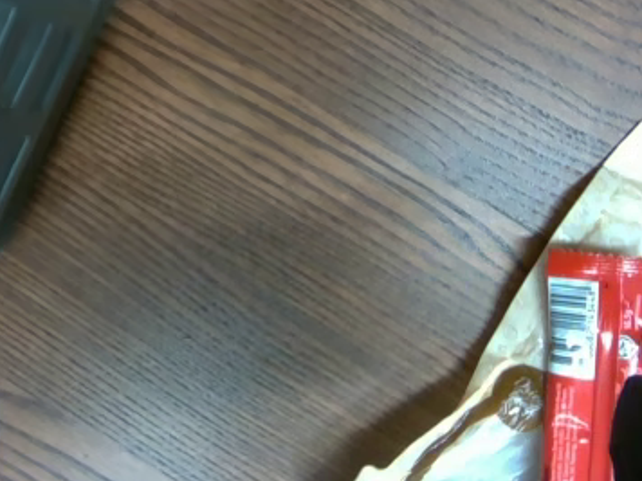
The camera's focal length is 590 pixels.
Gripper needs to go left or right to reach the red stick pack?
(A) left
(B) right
B
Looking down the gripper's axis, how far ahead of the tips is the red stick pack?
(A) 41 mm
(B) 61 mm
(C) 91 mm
C
